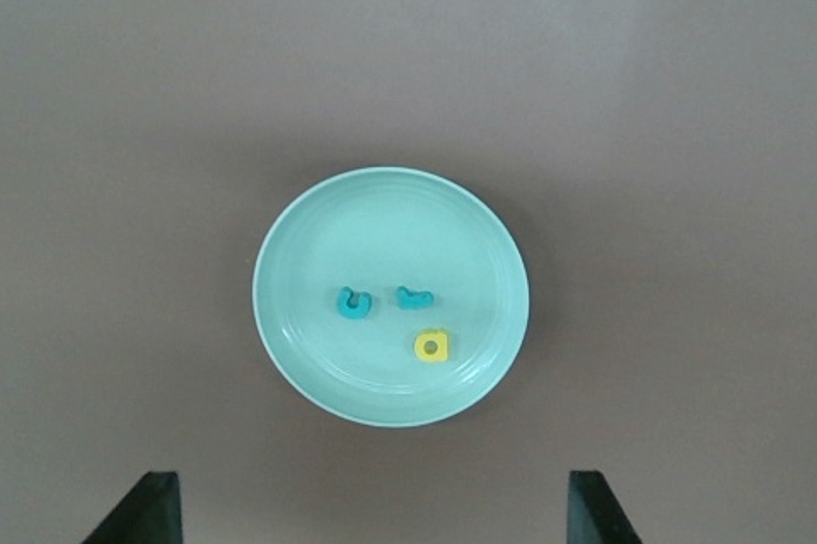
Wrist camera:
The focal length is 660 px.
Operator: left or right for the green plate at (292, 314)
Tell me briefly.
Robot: From what I can see, left.
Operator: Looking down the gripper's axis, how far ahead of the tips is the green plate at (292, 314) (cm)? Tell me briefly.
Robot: About 33.0 cm.
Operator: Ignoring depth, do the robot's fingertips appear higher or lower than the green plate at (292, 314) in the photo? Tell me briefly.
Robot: In the photo, the robot's fingertips appear lower than the green plate at (292, 314).
